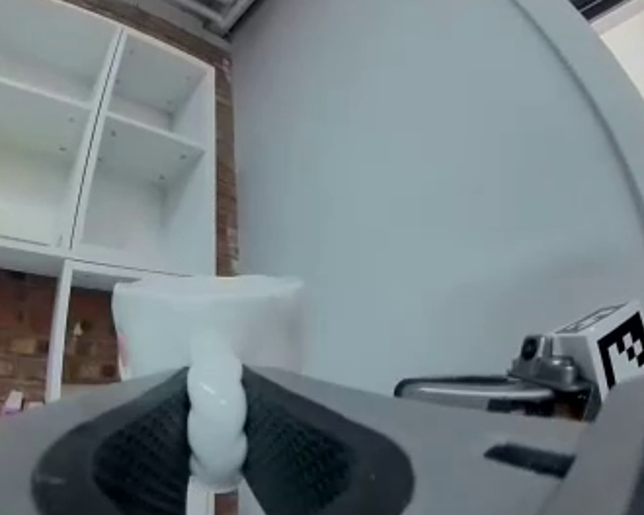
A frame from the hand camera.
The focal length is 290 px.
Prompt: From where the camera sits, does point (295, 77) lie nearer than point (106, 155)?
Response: No.

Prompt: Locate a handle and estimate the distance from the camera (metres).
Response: (215, 416), 0.09 m

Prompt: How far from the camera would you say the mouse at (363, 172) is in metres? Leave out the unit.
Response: No mouse in view.

